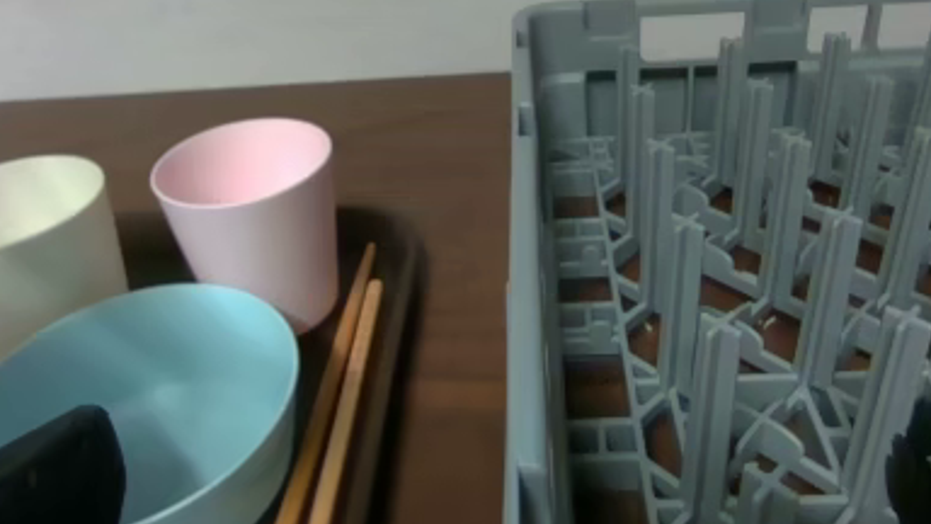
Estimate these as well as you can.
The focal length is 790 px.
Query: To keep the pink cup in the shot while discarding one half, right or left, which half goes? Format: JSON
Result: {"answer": "right"}
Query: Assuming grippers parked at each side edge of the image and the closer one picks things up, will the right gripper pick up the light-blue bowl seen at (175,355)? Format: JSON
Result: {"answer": "no"}
